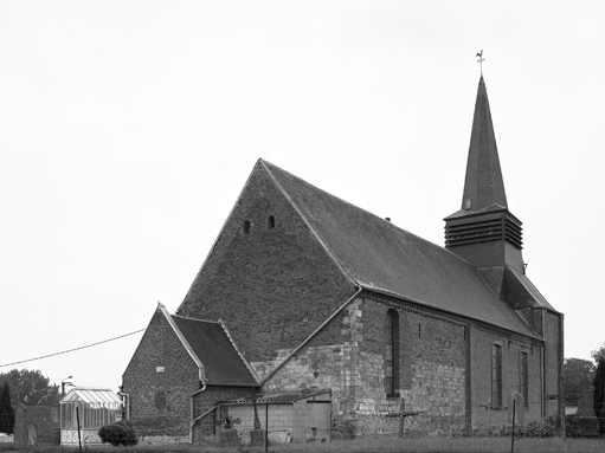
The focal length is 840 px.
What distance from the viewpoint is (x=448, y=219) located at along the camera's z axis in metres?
44.8

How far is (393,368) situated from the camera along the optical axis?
89.5ft

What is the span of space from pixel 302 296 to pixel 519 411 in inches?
565

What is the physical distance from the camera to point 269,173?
93.4ft

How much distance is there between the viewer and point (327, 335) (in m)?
25.8

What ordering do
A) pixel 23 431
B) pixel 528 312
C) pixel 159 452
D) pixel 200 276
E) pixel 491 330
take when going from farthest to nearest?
pixel 528 312, pixel 491 330, pixel 200 276, pixel 23 431, pixel 159 452

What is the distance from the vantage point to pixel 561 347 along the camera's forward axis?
43.7 m

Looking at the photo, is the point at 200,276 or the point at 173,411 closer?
the point at 173,411

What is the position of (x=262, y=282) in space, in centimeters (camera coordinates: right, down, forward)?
(-132, 185, 2780)

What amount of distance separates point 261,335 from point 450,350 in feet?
25.3

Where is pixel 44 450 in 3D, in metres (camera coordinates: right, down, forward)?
(-6.54, 5.69, 21.64)

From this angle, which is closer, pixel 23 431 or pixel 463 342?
pixel 23 431

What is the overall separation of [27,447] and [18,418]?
3.06 metres

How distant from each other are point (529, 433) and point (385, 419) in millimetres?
6425

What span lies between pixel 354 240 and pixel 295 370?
19.5 ft

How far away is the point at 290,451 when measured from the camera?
18.9m

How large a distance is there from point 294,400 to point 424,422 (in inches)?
251

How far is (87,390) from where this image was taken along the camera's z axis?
26.4 meters

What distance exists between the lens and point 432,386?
95.7ft

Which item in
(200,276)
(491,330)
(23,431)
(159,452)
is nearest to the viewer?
(159,452)

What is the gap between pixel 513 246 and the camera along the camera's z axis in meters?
44.1

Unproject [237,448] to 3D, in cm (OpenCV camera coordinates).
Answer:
(-155, 532, 2009)

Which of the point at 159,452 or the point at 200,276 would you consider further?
the point at 200,276
